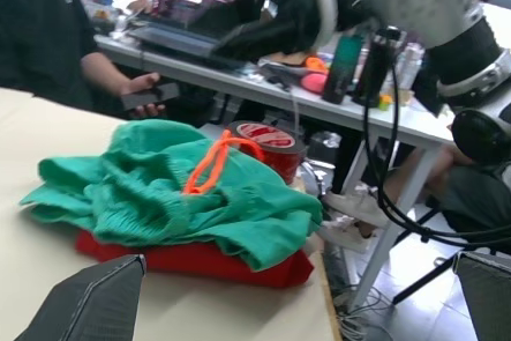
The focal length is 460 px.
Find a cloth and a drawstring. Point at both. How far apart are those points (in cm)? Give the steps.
Cloth: pixel (120, 195), depth ≈ 36.7 cm
Drawstring: pixel (216, 158), depth ≈ 42.5 cm
Difference in the image plane ≈ 8.2 cm
Depth difference = 42.5 - 36.7 = 5.8 cm
Straight-line distance = √(difference in the image plane² + depth difference²) = √(8.2² + 5.8²) = 10.0 cm
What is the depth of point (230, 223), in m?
0.36
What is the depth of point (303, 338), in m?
0.35
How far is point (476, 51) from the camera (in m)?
0.39
